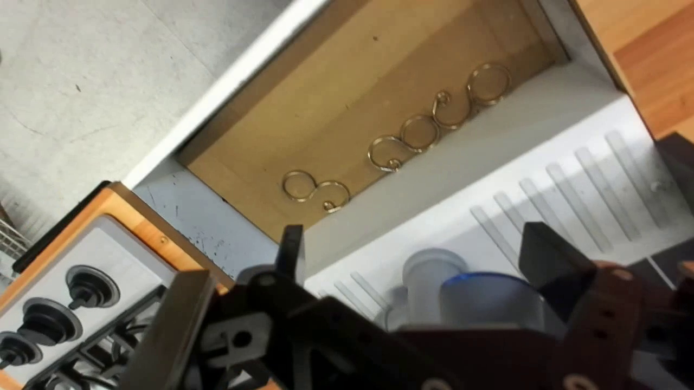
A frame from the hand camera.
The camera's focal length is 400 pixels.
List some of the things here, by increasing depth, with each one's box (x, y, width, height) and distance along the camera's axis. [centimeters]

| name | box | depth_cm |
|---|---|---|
| open drawer | [124, 0, 570, 302] | 24.4 |
| open drawer | [178, 0, 387, 240] | 34.0 |
| metal S hook | [367, 115, 73, 57] | 38.0 |
| gas stove | [0, 216, 176, 173] | 38.9 |

